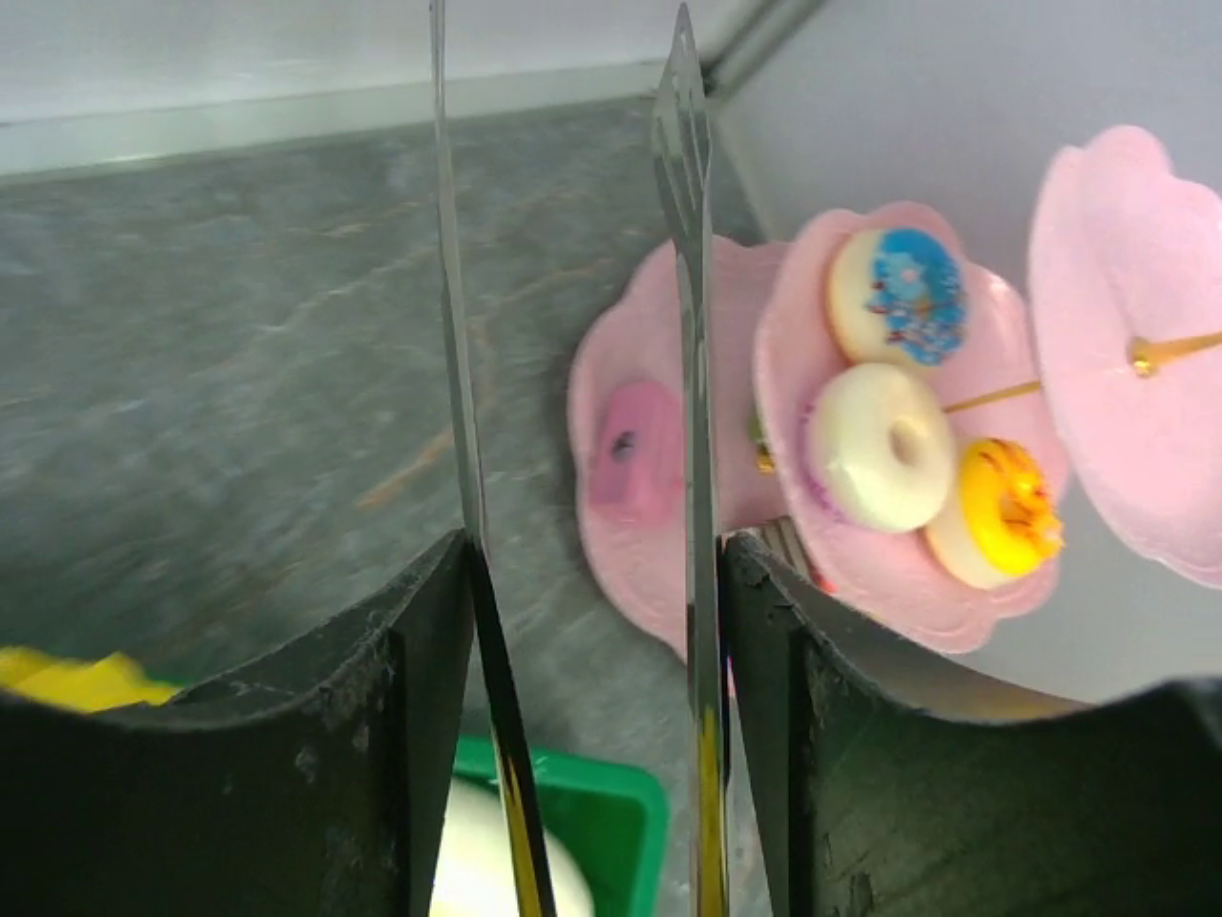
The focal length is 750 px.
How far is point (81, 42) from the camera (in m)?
0.282
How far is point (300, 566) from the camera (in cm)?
31.5
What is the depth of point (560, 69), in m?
0.436
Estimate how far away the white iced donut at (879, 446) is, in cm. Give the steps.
Actual size ≈ 6.8 cm
Edges: (848, 369), (912, 530)
Apparent size = √((912 - 848)² + (530 - 369)²) = 173 px
Distance from the camera = focal length × actual size / apparent size = 750 × 6.8 / 173 = 29.5 cm
